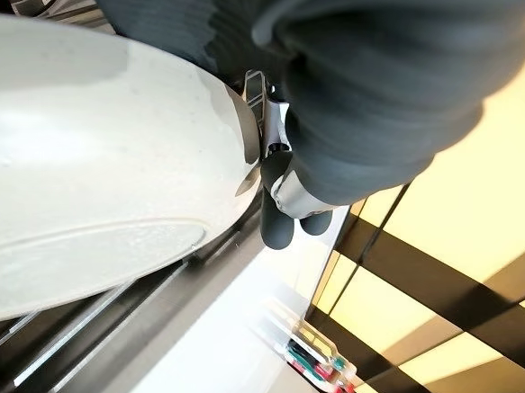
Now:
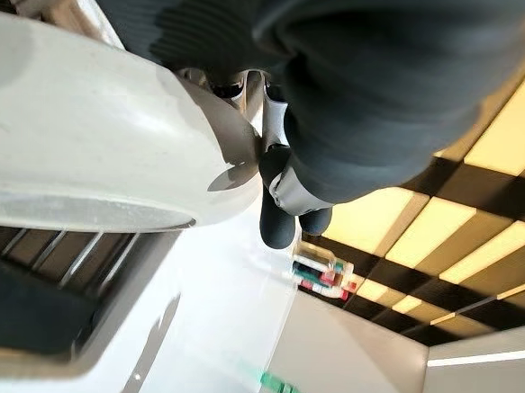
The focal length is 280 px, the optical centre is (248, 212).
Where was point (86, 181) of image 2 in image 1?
moved
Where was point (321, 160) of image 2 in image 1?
on the gripper
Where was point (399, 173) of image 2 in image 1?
on the gripper
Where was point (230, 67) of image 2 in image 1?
on the gripper
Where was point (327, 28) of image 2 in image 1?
on the gripper
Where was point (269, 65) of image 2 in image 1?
on the gripper
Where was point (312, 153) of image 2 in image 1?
on the gripper
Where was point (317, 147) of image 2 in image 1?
on the gripper
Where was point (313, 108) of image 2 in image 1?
on the gripper
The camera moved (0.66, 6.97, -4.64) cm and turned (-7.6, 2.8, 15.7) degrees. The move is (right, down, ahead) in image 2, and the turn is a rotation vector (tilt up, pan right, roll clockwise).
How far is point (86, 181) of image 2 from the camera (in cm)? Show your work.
Same point in image 1: it moved, so can't triangulate
Depth ≈ 8.1 cm
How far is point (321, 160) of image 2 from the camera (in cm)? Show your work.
Same point in image 1: it moves with the camera, so can't triangulate
Depth ≈ 6.9 cm
